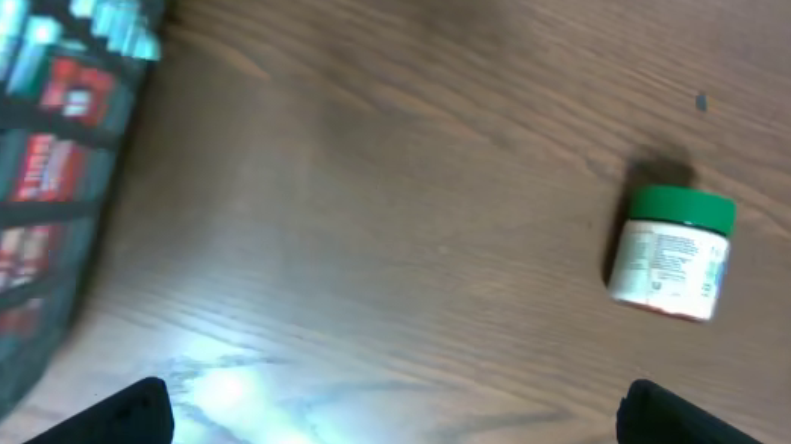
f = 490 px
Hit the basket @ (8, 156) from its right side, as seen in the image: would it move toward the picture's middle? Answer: No
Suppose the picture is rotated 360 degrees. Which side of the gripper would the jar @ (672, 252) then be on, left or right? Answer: Right
